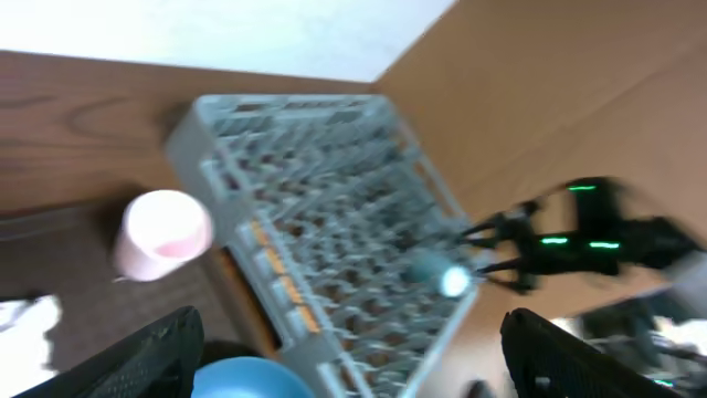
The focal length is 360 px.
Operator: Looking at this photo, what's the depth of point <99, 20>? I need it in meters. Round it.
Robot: I'd estimate 0.44m.
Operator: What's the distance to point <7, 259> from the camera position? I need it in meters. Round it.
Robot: Its depth is about 0.32m.
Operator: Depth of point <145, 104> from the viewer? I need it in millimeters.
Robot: Approximately 500mm.
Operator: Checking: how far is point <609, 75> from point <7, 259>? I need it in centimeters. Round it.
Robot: About 100cm.
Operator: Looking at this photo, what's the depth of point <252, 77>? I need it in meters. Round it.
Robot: Depth: 0.69m.
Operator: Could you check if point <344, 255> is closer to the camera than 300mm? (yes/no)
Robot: No.
